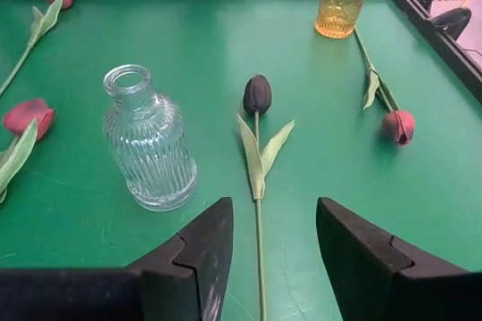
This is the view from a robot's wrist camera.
To drag the red flower at [33, 110] toward the middle of the image, which side of it do you hold, left or right?
Options: right | left
=> right
Would the red flower at [33, 110] be on the right or left hand side of a person facing the camera head-on?
Options: right | left
=> right
